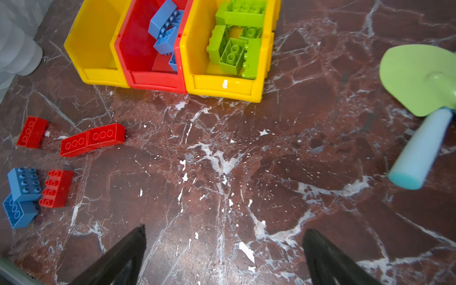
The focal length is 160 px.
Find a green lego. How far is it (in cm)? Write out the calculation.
Pixel: (231, 59)
Endpoints: (227, 72), (240, 40)
Apparent size = √((240 - 227)² + (72 - 40)²) = 35 px
True size ≈ 5.5 cm
Distance from the camera = focal length · true size / apparent size = 160 · 5.5 / 35 = 25.1 cm
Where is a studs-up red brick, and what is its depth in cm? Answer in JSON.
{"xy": [57, 183], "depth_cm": 29.9}
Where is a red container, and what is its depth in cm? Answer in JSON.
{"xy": [138, 68], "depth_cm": 29.9}
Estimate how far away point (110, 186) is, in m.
0.293
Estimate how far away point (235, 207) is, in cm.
23.3
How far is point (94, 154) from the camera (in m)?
0.319
